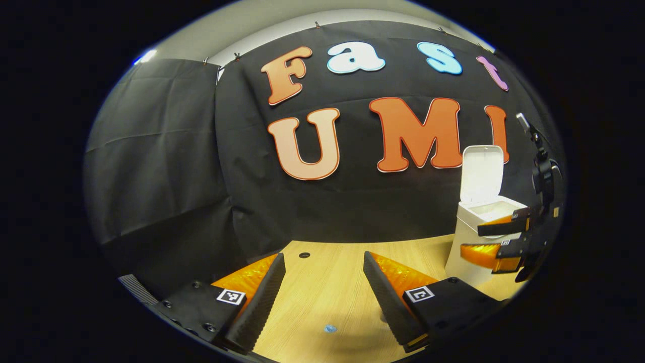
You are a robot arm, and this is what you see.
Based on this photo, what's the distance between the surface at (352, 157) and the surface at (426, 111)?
14.6 inches
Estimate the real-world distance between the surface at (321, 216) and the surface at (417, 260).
18.7 inches
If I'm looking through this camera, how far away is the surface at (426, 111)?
18.2 inches
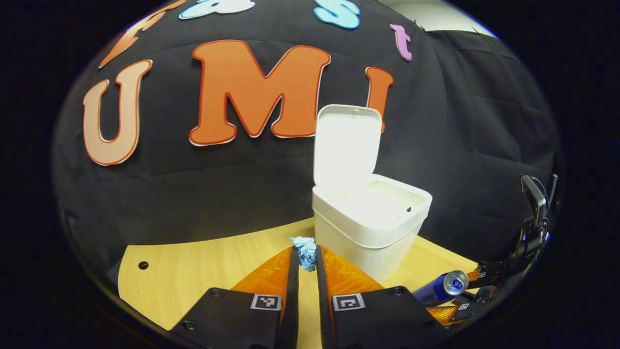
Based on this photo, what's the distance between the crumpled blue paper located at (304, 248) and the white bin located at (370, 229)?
5.0 inches
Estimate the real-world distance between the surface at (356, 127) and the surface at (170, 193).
20.6 inches
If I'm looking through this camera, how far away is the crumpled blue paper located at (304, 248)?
5.3 inches
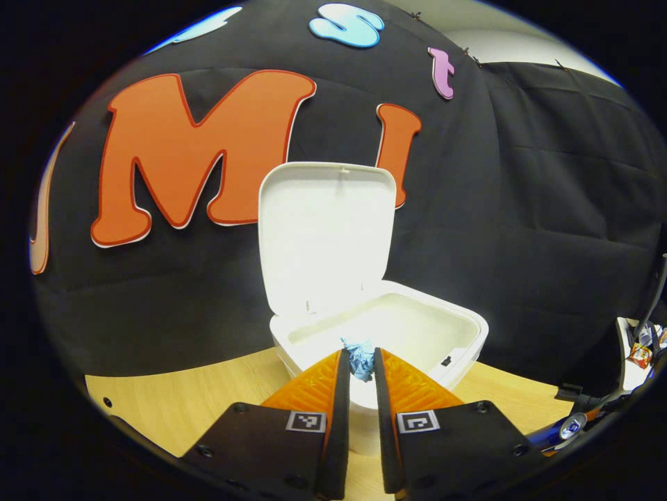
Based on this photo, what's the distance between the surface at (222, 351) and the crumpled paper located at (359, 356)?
16.8 inches
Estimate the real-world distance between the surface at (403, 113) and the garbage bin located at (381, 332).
23.7 inches
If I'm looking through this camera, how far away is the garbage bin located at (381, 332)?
13.2 inches
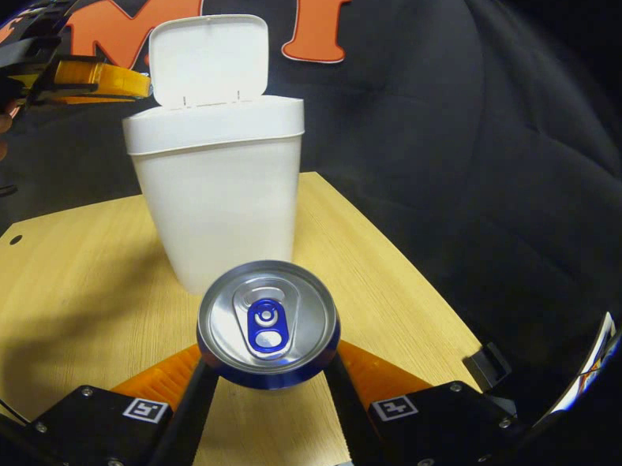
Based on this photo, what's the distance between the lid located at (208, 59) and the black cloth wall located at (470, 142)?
25.5 inches
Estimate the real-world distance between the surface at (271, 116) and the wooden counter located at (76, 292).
17.1 inches
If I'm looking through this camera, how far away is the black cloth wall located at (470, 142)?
21.4 inches
